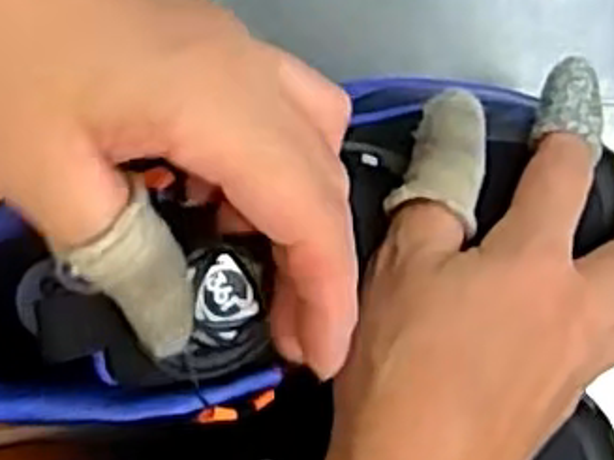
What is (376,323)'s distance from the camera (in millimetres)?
304

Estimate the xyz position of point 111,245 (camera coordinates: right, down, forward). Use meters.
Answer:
(-0.044, 0.003, 0.261)

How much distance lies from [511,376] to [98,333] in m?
0.106

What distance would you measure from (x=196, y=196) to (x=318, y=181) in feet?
0.193

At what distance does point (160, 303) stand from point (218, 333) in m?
0.023

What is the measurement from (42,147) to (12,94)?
1.3 cm

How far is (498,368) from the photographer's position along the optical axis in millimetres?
299

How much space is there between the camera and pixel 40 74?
0.242 metres

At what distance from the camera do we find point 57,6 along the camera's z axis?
9.39 inches

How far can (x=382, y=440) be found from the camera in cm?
28.9

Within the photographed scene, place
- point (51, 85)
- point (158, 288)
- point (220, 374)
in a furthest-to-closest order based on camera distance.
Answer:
point (220, 374) > point (158, 288) > point (51, 85)

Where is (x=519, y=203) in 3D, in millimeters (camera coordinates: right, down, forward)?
(61, -8, 332)

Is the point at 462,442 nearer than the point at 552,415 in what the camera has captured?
Yes

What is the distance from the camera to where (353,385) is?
29.7cm

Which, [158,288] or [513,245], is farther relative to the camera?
[513,245]

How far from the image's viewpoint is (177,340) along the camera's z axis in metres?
0.284

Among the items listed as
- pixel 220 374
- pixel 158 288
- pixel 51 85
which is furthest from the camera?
pixel 220 374

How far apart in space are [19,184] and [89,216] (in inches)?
0.65

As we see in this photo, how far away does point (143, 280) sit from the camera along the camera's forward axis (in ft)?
0.885

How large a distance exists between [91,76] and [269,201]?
47 mm

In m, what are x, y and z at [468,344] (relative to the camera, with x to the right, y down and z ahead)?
(0.041, 0.029, 0.298)

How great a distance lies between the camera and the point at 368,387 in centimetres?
29.5

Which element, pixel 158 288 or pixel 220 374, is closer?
pixel 158 288
